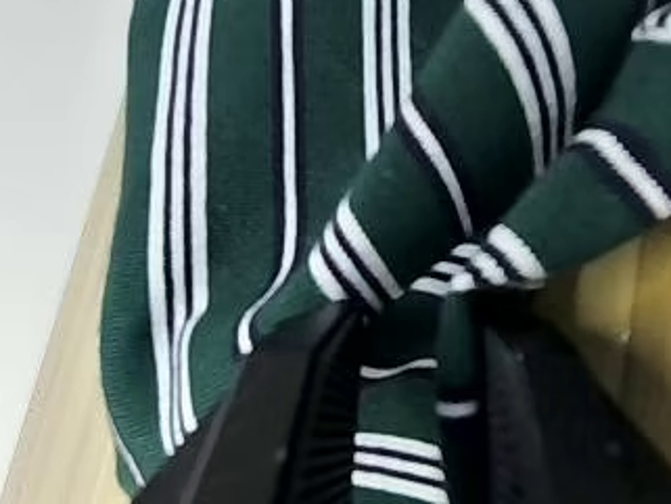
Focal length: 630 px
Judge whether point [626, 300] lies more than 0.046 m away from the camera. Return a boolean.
True
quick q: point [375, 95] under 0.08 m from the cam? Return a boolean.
False
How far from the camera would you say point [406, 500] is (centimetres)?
Around 10.0 cm
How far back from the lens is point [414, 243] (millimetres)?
Around 98 mm
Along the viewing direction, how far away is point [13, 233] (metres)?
Around 0.640 m
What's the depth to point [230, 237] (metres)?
Around 0.146 m
